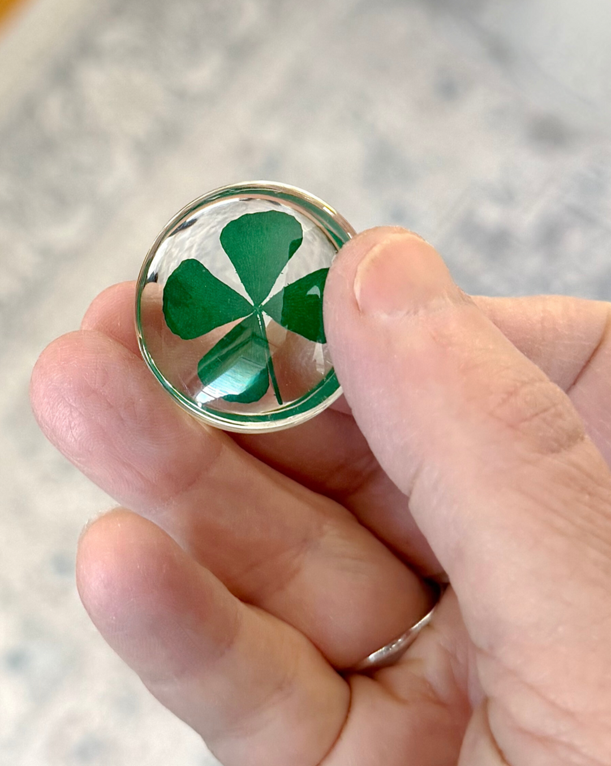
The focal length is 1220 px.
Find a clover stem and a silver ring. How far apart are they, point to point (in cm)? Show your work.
Clover stem: at (269, 358), depth ≈ 15.0 cm
Silver ring: at (394, 647), depth ≈ 16.8 cm
Offset in the image plane ≈ 4.3 cm
Depth offset = 16.8 - 15.0 = 1.8 cm
Distance = √(offset in the image plane² + depth offset²) = √(4.3² + 1.8²) = 4.7 cm
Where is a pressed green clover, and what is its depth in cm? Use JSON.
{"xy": [228, 306], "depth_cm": 15.0}
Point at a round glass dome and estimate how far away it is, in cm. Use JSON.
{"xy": [241, 306], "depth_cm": 15.0}
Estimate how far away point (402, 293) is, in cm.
13.5
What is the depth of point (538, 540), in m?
0.128
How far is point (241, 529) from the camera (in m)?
0.160
